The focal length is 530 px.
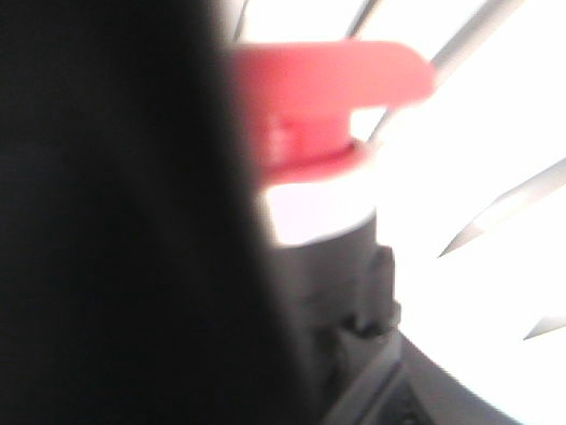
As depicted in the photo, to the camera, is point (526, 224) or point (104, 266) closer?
point (104, 266)

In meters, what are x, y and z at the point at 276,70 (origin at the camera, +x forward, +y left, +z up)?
(0.059, 0.001, 0.016)

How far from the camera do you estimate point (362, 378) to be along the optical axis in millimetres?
77

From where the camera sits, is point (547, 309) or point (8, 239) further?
point (547, 309)

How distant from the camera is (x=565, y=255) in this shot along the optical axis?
0.470 meters

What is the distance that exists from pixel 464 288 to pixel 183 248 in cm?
54.8

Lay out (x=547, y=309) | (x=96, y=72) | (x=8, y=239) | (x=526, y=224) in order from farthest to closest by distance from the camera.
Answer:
(x=547, y=309), (x=526, y=224), (x=96, y=72), (x=8, y=239)

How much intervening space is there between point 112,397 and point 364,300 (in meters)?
0.036

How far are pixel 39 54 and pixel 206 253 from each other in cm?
4.0

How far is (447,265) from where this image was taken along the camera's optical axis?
0.567 meters

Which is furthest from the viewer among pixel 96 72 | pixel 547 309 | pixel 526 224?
pixel 547 309

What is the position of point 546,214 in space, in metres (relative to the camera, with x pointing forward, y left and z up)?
(0.459, -0.222, -0.002)

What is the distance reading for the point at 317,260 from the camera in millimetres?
66

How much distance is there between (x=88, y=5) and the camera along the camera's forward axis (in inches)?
2.93

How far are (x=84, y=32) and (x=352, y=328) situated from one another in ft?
0.187

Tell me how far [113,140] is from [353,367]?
47mm

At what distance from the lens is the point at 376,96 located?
0.072 meters

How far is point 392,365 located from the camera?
0.252 ft

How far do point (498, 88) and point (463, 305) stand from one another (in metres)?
0.229

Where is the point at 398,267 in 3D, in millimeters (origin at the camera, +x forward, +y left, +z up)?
(542, -117, -56)

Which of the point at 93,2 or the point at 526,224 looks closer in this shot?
the point at 93,2

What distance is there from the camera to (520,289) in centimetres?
52.3

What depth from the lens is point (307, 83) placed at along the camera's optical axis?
6.3 centimetres
